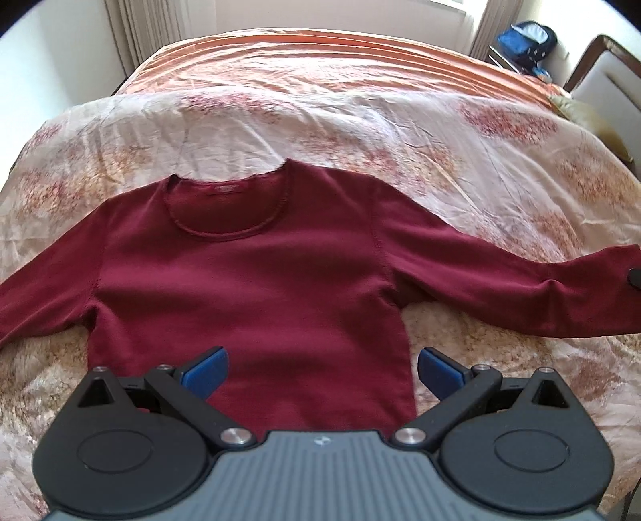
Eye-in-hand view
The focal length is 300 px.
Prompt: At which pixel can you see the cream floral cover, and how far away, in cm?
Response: 360,120, 46 cm

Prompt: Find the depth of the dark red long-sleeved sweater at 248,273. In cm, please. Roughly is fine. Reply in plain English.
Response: Maybe 33 cm.

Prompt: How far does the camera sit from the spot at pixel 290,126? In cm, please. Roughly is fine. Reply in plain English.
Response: Estimated at 42 cm.

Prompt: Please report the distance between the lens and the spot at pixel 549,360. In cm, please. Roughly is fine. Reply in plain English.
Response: Its depth is about 31 cm.

